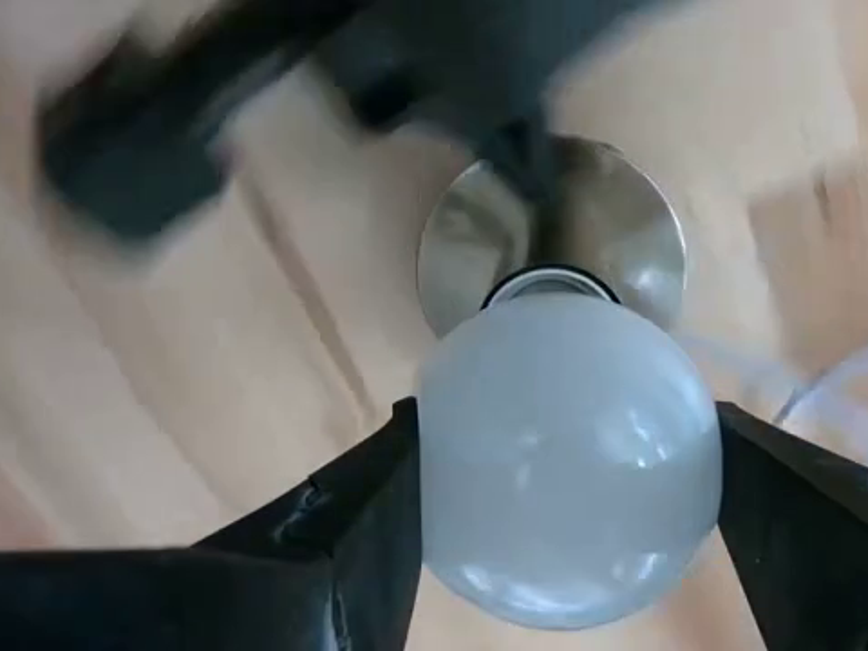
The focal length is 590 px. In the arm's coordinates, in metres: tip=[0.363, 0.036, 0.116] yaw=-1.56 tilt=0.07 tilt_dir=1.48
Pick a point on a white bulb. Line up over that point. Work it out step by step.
White bulb: at (570, 440)
Going straight down, the gripper lands at: (572, 429)
Gap right in the image: about -0.001 m
Gap up in the image: about 0.009 m
Image right, in the arm's axes = (cos(yaw), sin(yaw)) = (cos(-1.56), sin(-1.56)) = (0.011, -1.000)
Image up, in the arm's axes = (-sin(yaw), cos(yaw)) = (1.000, 0.011)
Move = gap right * image right + gap up * image up = -0.001 * (0.011, -1.000) + 0.009 * (1.000, 0.011) = (0.009, 0.001) m
Target = tip + move = (0.363, 0.036) + (0.009, 0.001) = (0.372, 0.037) m
Length of the move = sqrt(0.009^2 + 0.001^2) = 0.009 m
Already lined up (within 0.02 m)? 0.009 < 0.02, so yes
